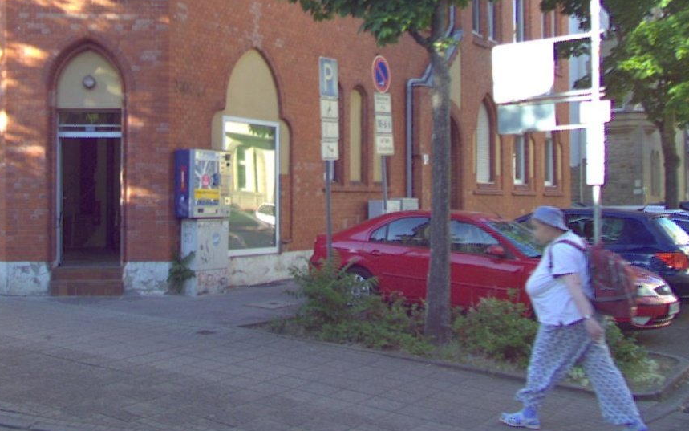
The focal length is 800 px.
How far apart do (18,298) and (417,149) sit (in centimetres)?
1020

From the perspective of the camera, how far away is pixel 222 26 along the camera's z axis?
13.0 m

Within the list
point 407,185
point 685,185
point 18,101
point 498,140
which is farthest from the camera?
point 685,185

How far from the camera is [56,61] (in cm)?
1143

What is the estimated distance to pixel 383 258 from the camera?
11.2 m

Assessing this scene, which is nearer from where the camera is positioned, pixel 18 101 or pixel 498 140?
pixel 18 101

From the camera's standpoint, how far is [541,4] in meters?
21.5

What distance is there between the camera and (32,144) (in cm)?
1134

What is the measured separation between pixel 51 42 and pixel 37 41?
215 millimetres

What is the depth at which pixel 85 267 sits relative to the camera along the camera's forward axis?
12.3 m

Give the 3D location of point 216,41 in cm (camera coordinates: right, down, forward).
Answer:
(-208, -276, 1280)

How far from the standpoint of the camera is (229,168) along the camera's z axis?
12449 millimetres

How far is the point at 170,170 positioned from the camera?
1188 cm

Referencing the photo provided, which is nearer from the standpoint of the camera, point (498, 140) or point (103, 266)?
point (103, 266)

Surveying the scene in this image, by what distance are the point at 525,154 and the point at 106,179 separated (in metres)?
13.1

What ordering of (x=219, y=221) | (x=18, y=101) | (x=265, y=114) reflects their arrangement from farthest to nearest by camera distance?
1. (x=265, y=114)
2. (x=219, y=221)
3. (x=18, y=101)

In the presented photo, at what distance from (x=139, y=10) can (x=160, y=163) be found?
7.46 ft

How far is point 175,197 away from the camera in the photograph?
1194 cm

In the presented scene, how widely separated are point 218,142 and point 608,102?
6463mm

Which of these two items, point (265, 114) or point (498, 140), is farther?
point (498, 140)

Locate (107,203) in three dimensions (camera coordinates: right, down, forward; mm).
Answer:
(-5419, -237, 17763)

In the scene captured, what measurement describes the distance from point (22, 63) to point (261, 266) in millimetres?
5277

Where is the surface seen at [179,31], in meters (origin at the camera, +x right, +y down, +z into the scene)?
(-2.53, -2.75, 12.03)
